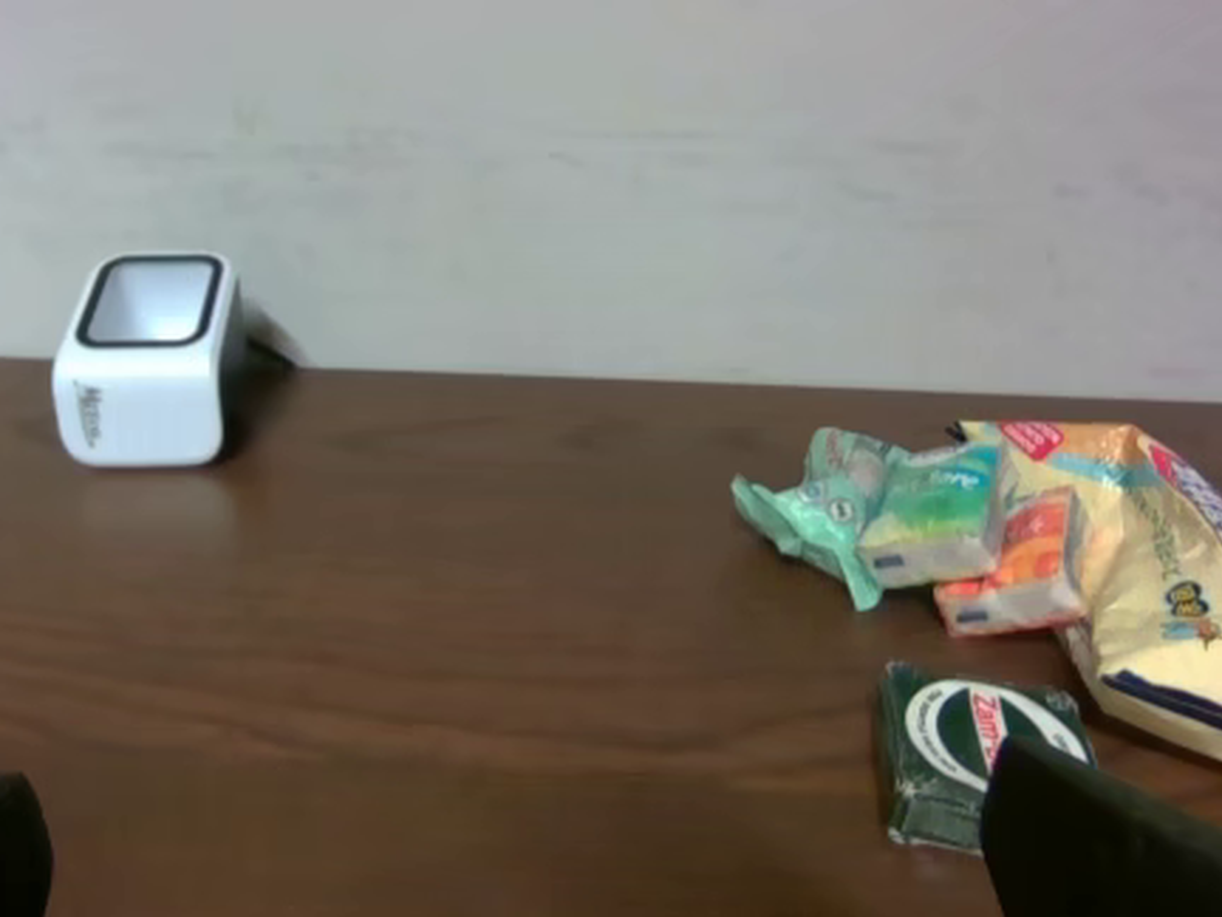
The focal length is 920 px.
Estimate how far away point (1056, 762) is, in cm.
8.2
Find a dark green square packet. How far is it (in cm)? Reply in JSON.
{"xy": [946, 720], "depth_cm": 31.4}
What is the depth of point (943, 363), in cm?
59.6
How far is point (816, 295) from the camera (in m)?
0.579
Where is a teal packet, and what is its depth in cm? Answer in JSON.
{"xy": [807, 519], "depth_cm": 41.9}
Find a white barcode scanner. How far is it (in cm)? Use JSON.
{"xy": [154, 341], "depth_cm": 49.5}
